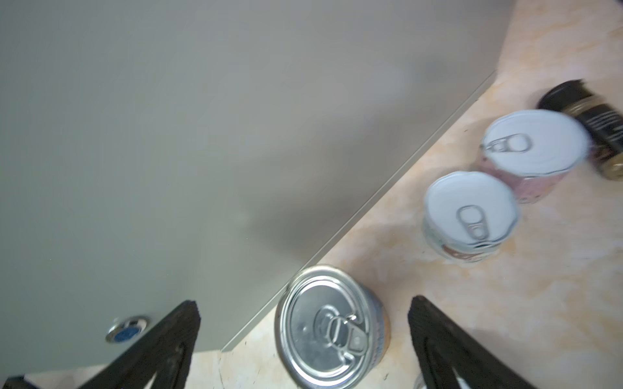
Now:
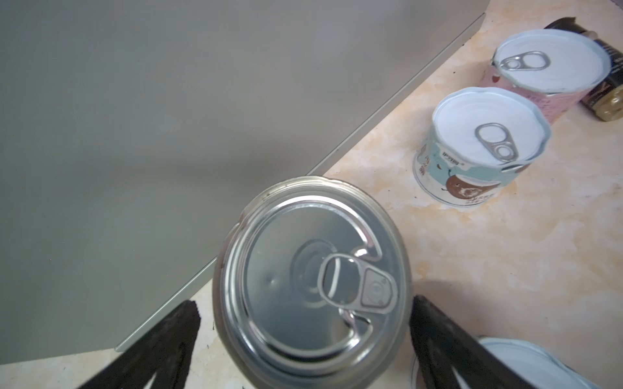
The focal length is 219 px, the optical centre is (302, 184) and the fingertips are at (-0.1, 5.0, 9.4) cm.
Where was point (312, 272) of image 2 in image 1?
[325, 325]
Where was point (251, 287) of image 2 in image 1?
[293, 330]
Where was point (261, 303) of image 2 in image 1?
[298, 340]
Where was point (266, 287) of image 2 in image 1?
[301, 331]
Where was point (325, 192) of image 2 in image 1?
[333, 276]
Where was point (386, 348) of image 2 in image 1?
[358, 374]
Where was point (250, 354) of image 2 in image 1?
[294, 369]
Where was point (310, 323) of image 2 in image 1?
[322, 356]
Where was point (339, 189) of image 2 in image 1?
[340, 275]
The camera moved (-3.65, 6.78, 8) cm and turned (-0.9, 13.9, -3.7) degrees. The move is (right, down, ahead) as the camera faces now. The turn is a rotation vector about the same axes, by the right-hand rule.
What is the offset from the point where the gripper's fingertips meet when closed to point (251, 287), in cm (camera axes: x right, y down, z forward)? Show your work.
Same point in image 1: (293, 330)
Lens distortion: small, but non-square pixels can throw off triangulation
Estimated depth ≈ 8.6 cm
Right of the camera ≈ -2.0 cm
Down from the camera ≈ 3.8 cm
Offset = (right, down, depth) − fingertips = (-2.0, 3.8, 8.6) − (-0.1, 5.0, 9.4) = (-1.9, -1.2, -0.8) cm
Between the fingers? maybe
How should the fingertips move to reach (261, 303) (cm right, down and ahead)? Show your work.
Same point in image 1: (298, 340)
Lens distortion: small, but non-square pixels can throw off triangulation
Estimated depth ≈ 8.3 cm
Right of the camera ≈ -1.6 cm
Down from the camera ≈ 4.3 cm
Offset = (right, down, depth) − fingertips = (-1.6, 4.3, 8.3) − (-0.1, 5.0, 9.4) = (-1.5, -0.7, -1.1) cm
Between the fingers? maybe
